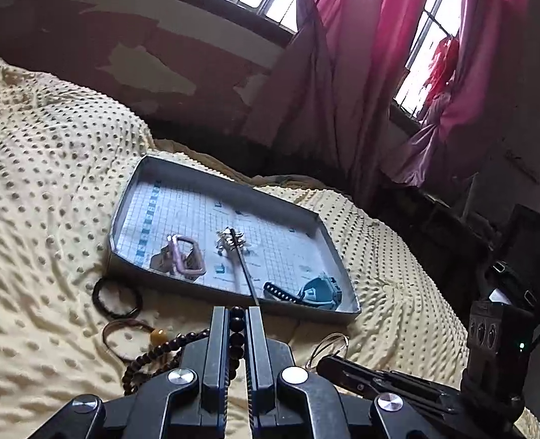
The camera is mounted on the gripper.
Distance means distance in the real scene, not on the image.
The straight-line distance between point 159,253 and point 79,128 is 27.1 cm.
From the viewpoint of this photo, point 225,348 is 9.1 cm away.
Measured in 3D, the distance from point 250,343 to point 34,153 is 39.3 cm.
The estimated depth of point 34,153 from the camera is 31.4 cm.
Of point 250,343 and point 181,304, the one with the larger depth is point 181,304.
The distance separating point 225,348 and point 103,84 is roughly 127.6 cm.
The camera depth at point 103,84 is 102.5 cm.
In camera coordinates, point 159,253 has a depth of 34.4 cm.
